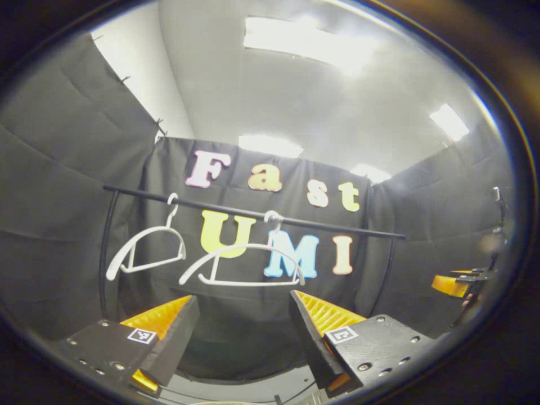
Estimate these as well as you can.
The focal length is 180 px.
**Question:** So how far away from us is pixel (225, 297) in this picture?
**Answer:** ~31.3 inches

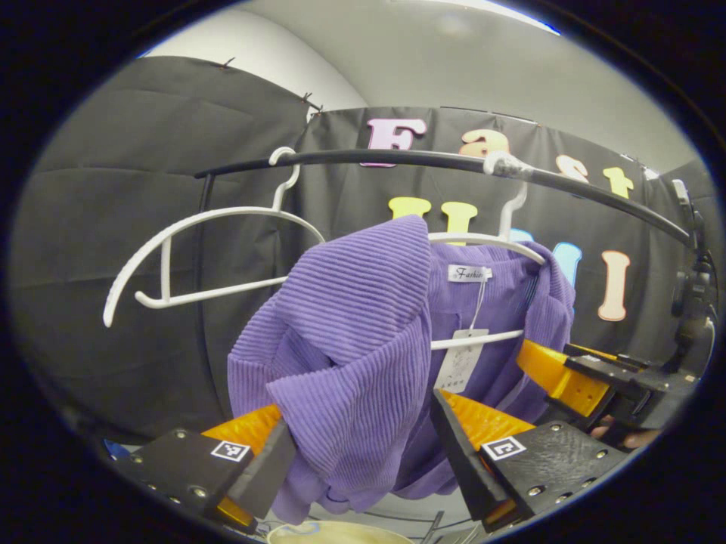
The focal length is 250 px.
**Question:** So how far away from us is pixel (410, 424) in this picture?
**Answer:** ~6.0 inches

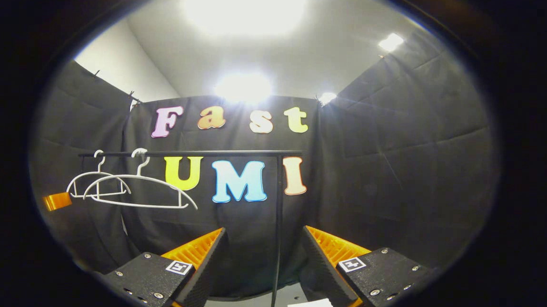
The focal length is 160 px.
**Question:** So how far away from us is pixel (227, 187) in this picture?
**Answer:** ~36.5 inches

